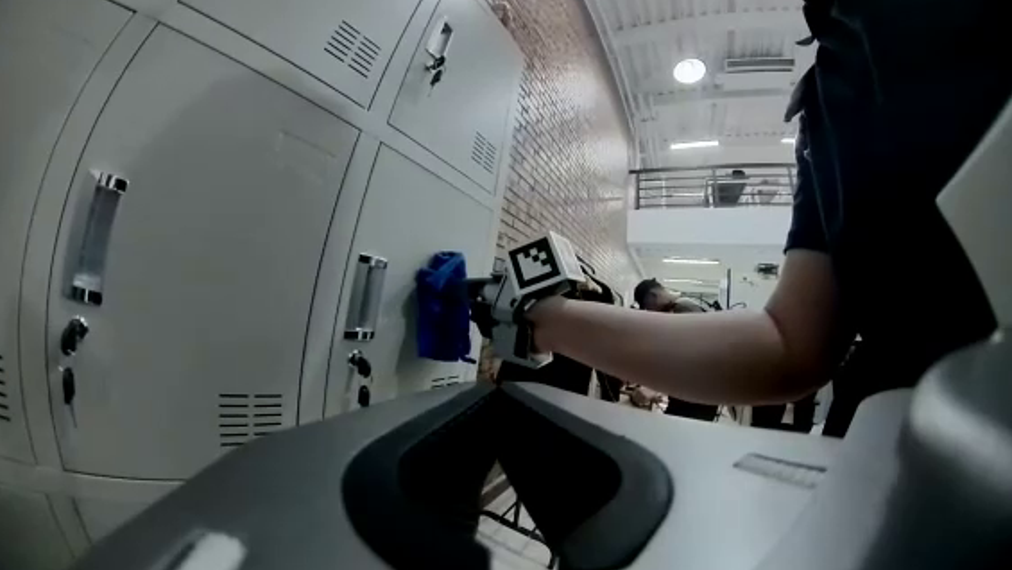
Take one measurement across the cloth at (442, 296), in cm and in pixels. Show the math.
Physical size ~ 16.3 cm
Opposite edges: (442, 251), (442, 361)
Apparent size = 361 - 251 = 110 px
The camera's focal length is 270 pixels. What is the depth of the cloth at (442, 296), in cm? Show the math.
Depth = focal length * physical size / apparent size = 270 * 16.3 / 110 = 40.0 cm
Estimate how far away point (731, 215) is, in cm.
354.4
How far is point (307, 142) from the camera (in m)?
0.247
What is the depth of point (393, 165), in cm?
34.3
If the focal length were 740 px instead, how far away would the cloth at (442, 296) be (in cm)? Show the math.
Depth = focal length * physical size / apparent size = 740 * 16.3 / 110 = 109.7 cm
